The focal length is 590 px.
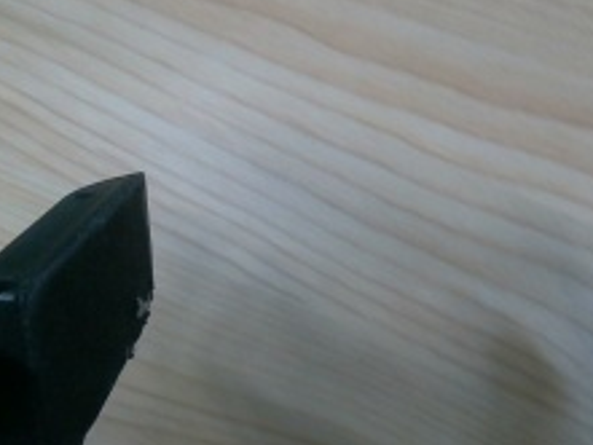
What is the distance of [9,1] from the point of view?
16.8cm

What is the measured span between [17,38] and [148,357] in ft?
0.33

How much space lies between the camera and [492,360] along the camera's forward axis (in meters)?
0.12

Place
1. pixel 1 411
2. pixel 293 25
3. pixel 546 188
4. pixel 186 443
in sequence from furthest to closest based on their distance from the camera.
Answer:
pixel 293 25 > pixel 546 188 > pixel 186 443 > pixel 1 411

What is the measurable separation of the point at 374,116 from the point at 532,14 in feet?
0.19

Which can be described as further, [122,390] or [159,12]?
[159,12]

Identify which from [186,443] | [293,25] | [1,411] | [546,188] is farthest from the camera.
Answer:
[293,25]

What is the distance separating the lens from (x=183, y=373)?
117 mm

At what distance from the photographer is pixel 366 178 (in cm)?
13.5

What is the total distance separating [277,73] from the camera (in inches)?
5.94

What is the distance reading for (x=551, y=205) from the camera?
130 millimetres

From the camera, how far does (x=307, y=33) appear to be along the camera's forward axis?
0.16m

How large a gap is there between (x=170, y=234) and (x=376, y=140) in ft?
0.17

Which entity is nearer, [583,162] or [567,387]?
[567,387]

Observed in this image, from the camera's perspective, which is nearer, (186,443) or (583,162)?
(186,443)

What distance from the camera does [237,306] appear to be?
12.2 cm

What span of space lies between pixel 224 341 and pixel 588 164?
3.66 inches

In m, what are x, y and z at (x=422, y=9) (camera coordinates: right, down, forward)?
(0.036, -0.061, 0.160)

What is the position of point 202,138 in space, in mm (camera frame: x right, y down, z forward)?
(-23, -21, 142)

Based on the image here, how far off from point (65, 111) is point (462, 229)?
0.10 m

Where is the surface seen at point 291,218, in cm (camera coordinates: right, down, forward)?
(-0.1, -0.1, 13.1)

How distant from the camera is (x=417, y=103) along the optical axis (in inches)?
5.70

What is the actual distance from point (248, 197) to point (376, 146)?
0.03 m
